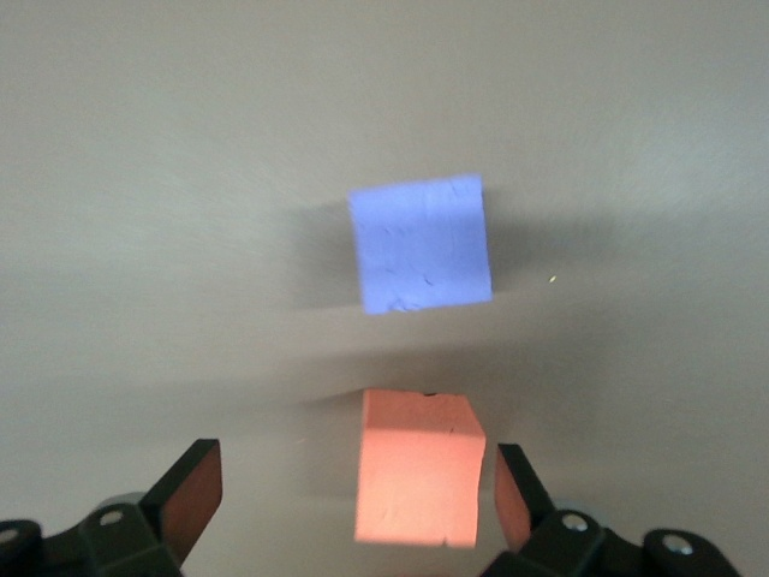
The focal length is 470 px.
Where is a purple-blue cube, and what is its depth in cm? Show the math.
Position in the image: (421, 231)
Edges: (357, 253), (486, 236)
Size in the image = √((486 - 357)² + (253 - 236)²) = 130 px
Real size ≈ 6.1 cm
Depth = focal length × real size / size in the image = 470 × 6.1 / 130 = 22.1 cm
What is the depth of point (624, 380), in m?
0.291
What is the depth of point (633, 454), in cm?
29.8
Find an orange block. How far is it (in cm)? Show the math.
Position in the image: (423, 444)
Edges: (416, 543), (426, 396)
Size in the image = √((426 - 416)² + (543 - 396)²) = 147 px
Real size ≈ 7.9 cm
Depth = focal length × real size / size in the image = 470 × 7.9 / 147 = 25.3 cm
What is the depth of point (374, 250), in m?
0.219
